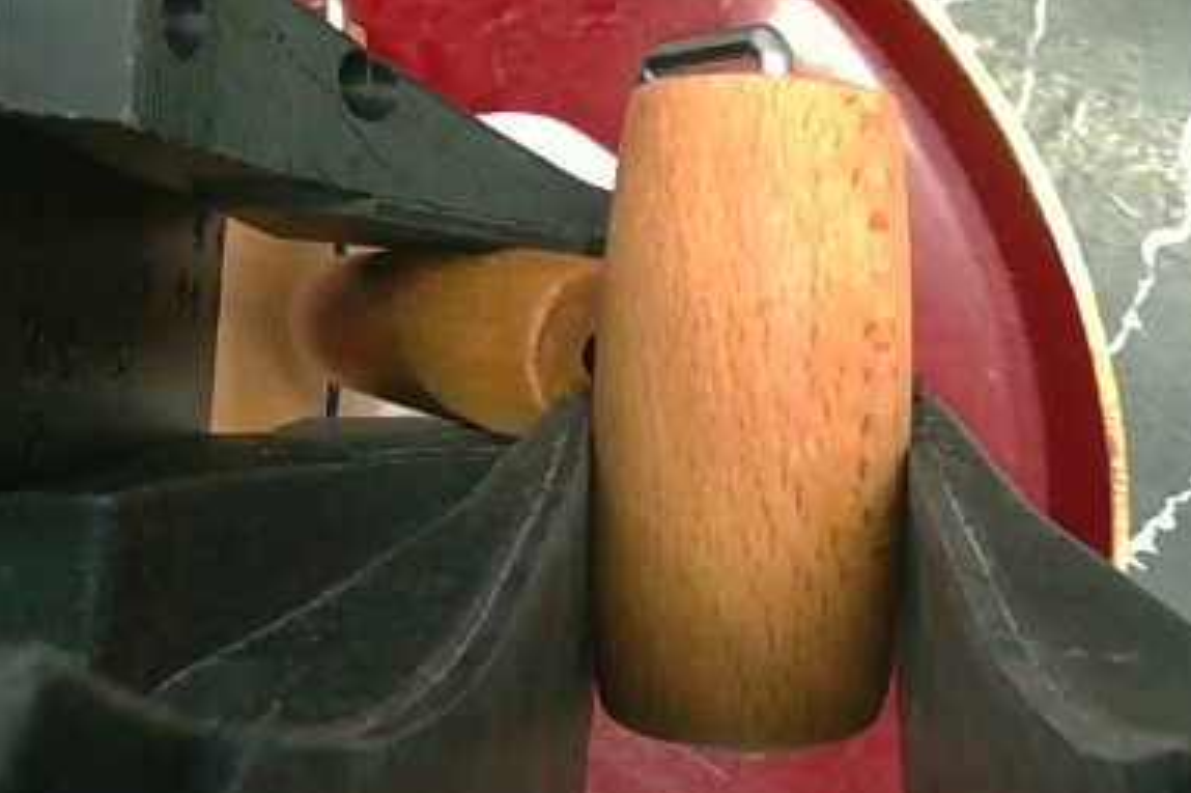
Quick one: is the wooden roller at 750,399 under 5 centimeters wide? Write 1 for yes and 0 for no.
1
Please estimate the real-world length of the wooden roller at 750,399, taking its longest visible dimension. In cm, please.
5.9 centimeters.
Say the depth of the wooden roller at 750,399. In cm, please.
11.7 centimeters.
